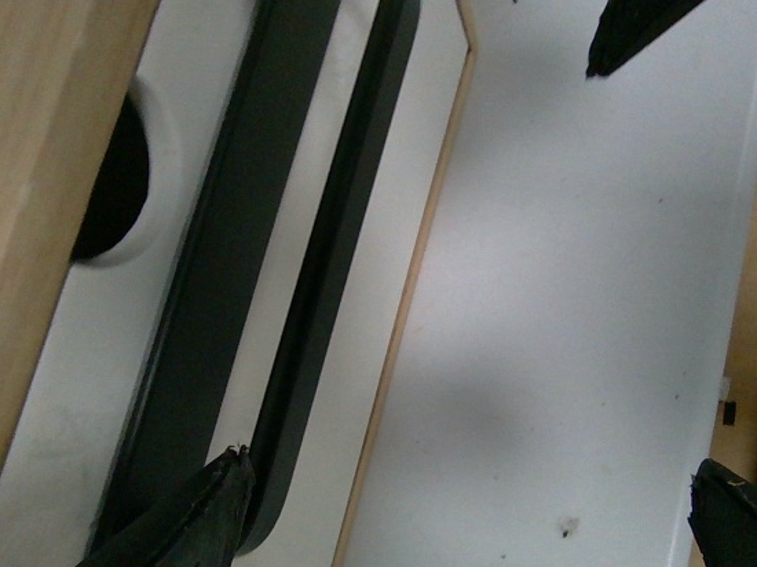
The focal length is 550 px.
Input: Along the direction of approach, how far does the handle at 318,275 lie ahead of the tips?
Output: 2.7 inches
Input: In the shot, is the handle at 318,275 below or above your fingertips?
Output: above
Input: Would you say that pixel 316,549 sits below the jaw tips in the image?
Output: yes
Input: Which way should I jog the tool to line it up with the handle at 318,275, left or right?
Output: left
